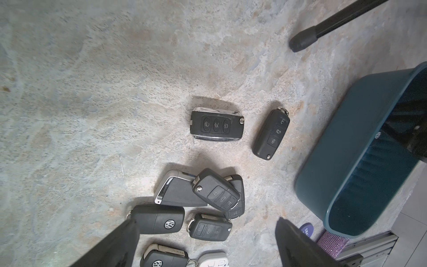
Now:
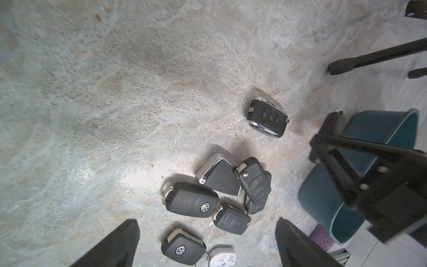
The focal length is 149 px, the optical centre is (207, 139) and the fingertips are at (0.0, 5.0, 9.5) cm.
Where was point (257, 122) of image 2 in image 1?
[199, 135]
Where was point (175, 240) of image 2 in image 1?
[149, 256]
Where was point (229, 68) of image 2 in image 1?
[156, 87]
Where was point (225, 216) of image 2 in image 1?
[198, 227]
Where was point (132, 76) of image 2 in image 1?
[57, 126]
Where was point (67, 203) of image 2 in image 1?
[41, 240]
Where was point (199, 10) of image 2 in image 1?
[101, 45]
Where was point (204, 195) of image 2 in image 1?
[164, 213]
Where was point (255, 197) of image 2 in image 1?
[221, 207]
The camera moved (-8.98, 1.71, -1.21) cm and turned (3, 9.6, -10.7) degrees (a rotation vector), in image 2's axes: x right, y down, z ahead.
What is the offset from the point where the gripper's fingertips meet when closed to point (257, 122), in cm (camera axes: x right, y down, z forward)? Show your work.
Match in image 1: (199, 135)
Lens distortion: small
With the camera's turn undone = (199, 135) rotated by (-3, -9.6, 10.7) degrees = (174, 139)
Disparity in x = 174 − 257 = -83 px
Pixels from centre = 174 − 207 = -33 px
Depth = (focal length × move right − pixels from centre × move ahead) / disparity = (149 × (-8.98) − (-33) × (-1.21)) / (-83) = (-1338.02 − 39.93) / (-83) = -1377.95 / (-83) = 16.6 cm
Right of the camera = (x − centre x) × depth / focal length = (257 − 207) × 16.6 / 149 = 5.6 cm
Down from the camera = (y − centre y) × depth / focal length = (122 − 139) × 16.6 / 149 = -1.9 cm
Offset = (right, down, depth) − fingertips = (5.6, -1.9, 16.6) − (0.0, 5.0, 9.5) = (5.6, -6.9, 7.1) cm
Between the fingers? no
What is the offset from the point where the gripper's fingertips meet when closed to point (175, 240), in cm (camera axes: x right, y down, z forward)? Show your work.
Match in image 1: (149, 256)
Lens distortion: small
With the camera's turn undone = (149, 256) rotated by (-3, -9.6, 10.7) degrees = (89, 265)
Disparity in x = 89 − 175 = -86 px
Pixels from centre = 89 − 207 = -118 px
Depth = (focal length × move right − pixels from centre × move ahead) / disparity = (149 × (-8.98) − (-118) × (-1.21)) / (-86) = (-1338.02 − 142.78) / (-86) = -1480.8 / (-86) = 17.2 cm
Right of the camera ≈ -3.7 cm
Down from the camera ≈ 10.8 cm
Offset = (right, down, depth) − fingertips = (-3.7, 10.8, 17.2) − (0.0, 5.0, 9.5) = (-3.7, 5.8, 7.7) cm
Between the fingers? no
